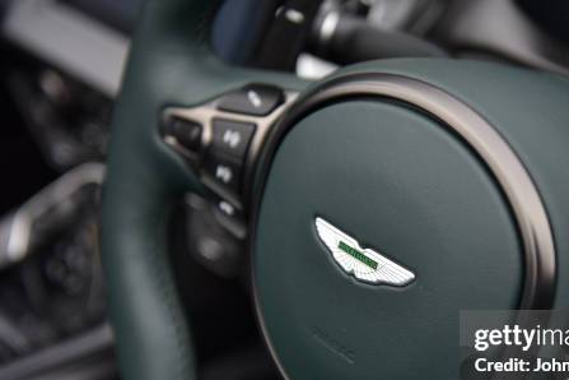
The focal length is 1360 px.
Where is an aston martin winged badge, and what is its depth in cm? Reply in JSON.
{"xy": [360, 258], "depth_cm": 58.2}
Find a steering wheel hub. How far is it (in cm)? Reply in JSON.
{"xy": [379, 263], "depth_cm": 57.6}
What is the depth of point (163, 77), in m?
0.692
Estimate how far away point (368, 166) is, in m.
0.577
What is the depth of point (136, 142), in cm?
70.5
